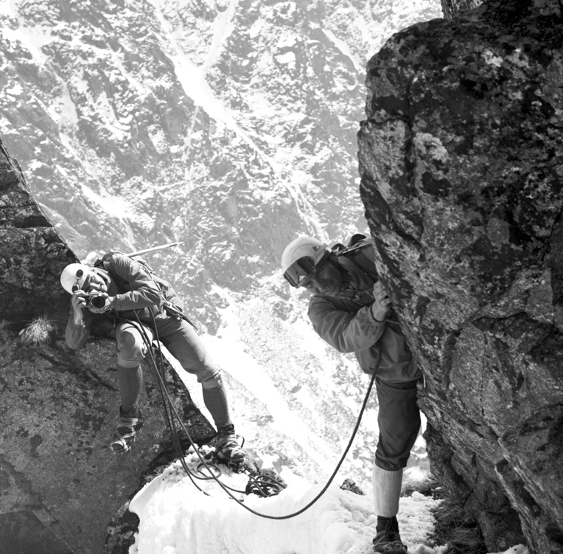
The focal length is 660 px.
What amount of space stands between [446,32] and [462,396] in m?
2.66

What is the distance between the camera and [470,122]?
14.2ft

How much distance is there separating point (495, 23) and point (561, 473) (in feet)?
10.0

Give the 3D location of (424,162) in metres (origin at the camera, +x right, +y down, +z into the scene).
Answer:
(0.97, -0.78, 4.48)

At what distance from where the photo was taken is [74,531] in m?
9.96

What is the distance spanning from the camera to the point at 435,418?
604cm

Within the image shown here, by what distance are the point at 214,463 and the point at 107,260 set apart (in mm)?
3432

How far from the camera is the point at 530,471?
14.9ft

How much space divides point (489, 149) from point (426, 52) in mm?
798

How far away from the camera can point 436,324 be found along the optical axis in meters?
4.97

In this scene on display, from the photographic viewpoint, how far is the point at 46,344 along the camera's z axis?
383 inches

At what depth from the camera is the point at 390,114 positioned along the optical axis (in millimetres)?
4607

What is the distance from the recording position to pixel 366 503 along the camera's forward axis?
7706mm

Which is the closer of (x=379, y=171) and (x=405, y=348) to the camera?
(x=379, y=171)

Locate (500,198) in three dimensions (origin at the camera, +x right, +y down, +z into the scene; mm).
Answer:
(1448, -520, 4359)

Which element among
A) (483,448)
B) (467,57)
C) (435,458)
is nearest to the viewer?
(467,57)

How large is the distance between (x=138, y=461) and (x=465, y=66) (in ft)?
25.6

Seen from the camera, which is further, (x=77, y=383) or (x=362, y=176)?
(x=77, y=383)

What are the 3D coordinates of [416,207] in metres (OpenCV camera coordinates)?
(0.95, -0.49, 4.63)

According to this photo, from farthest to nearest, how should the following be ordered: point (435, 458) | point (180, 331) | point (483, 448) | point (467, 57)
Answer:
point (180, 331), point (435, 458), point (483, 448), point (467, 57)

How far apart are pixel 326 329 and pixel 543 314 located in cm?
195

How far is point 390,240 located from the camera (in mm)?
4908
